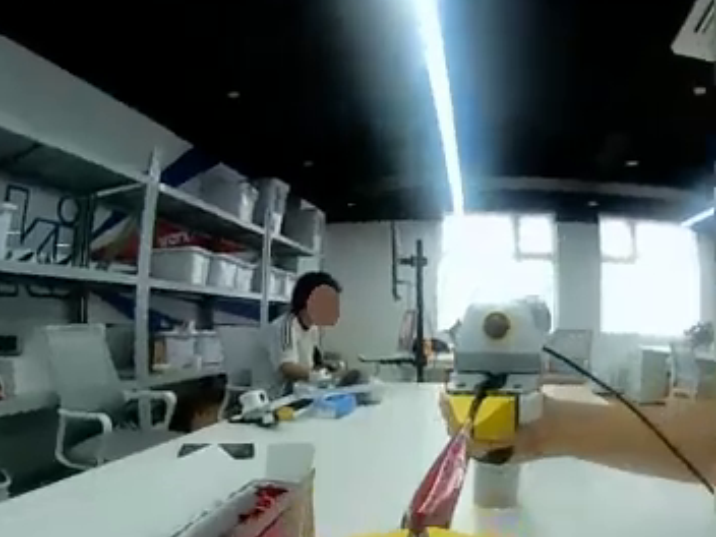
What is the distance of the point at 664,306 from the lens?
4.520 metres

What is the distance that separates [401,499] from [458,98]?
10.301 feet

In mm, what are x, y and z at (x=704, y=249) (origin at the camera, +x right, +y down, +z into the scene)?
(4557, -457, 4352)

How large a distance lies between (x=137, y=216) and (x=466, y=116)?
269.2cm

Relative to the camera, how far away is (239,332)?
8.331ft

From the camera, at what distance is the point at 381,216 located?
6119 millimetres

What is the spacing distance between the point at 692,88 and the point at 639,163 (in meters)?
1.549

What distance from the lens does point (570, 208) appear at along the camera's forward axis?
202.75 inches

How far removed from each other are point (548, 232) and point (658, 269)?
5.273 feet

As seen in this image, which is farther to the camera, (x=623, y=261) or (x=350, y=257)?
(x=350, y=257)

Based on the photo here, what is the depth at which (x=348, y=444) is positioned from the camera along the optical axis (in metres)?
0.928

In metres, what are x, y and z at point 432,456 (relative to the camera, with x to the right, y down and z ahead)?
(0.149, 0.394, 0.829)

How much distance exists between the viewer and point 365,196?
18.033ft

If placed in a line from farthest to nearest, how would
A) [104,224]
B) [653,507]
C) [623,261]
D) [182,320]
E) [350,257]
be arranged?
[350,257] → [623,261] → [182,320] → [104,224] → [653,507]

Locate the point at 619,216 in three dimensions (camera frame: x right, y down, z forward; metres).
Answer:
(3.394, -0.805, 4.895)

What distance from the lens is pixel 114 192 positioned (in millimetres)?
2391

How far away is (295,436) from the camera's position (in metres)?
1.002

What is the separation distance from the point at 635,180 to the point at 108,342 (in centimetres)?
500.7

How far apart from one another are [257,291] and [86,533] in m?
3.576

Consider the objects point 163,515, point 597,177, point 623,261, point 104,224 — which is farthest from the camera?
point 623,261

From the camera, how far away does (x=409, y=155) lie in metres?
4.269

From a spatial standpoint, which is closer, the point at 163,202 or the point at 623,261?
the point at 163,202

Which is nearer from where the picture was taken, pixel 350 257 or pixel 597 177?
pixel 597 177
